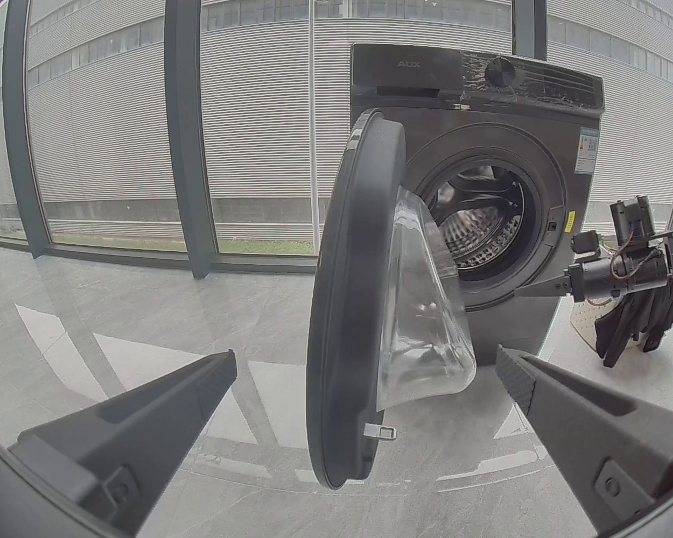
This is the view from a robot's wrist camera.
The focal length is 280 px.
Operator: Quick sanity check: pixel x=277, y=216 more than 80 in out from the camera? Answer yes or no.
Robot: no
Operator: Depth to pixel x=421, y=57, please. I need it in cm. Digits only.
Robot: 40.2
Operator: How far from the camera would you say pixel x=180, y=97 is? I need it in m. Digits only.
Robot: 0.924
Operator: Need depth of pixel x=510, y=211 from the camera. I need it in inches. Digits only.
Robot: 24.6
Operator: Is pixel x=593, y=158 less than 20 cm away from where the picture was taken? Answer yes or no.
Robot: no
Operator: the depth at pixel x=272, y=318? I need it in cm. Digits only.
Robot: 106.4
